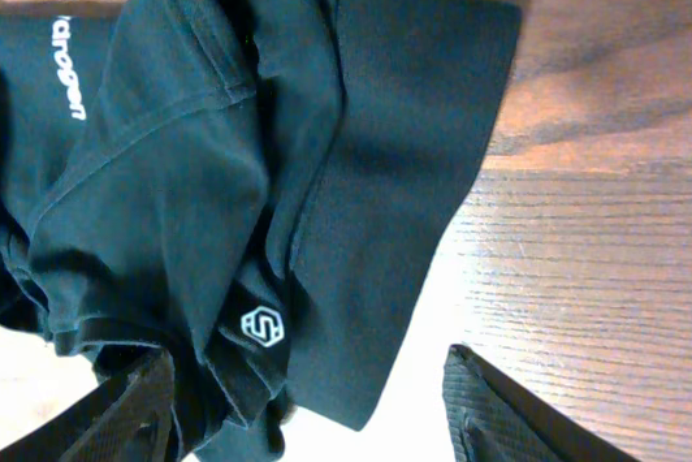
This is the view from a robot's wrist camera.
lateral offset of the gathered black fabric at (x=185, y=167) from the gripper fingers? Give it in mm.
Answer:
53mm left.
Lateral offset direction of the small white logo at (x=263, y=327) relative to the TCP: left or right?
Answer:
Left.
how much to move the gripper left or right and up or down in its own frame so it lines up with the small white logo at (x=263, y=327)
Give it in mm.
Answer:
18mm left and 42mm down.
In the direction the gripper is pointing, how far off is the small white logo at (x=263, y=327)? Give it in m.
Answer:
Roughly 0.073m.
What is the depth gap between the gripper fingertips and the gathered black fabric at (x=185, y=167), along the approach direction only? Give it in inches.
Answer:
Roughly 4.2in.
